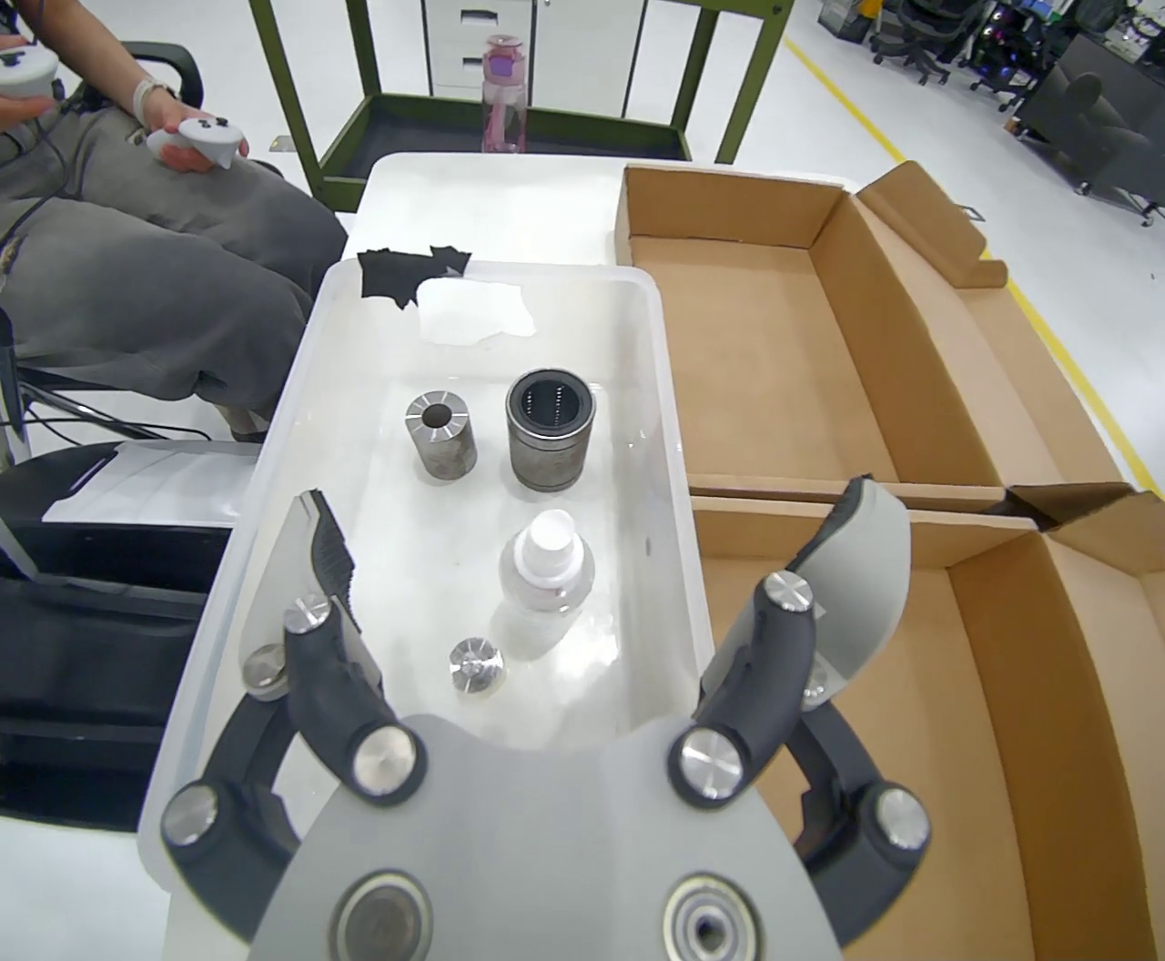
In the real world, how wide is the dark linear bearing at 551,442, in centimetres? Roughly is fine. roughly 5 centimetres
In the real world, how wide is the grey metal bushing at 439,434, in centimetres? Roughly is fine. roughly 4 centimetres
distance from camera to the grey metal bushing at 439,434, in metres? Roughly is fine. roughly 0.26 metres
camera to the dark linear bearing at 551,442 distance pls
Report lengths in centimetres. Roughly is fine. roughly 24 centimetres
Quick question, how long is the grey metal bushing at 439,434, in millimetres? roughly 61 millimetres
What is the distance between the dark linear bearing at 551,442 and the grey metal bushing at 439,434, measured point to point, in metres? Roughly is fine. roughly 0.07 metres
